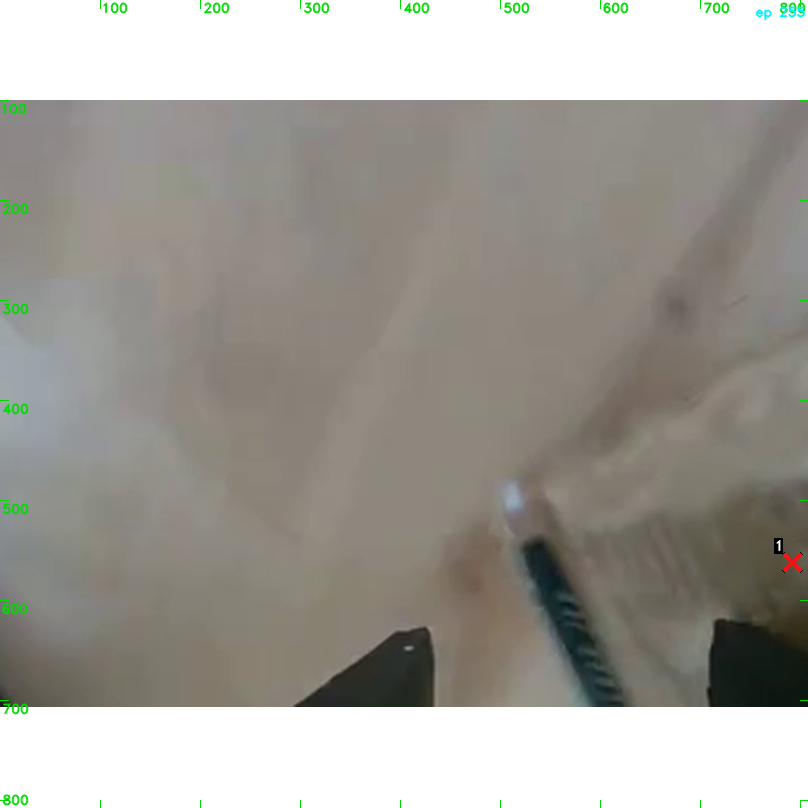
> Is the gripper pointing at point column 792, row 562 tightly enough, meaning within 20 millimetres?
No.
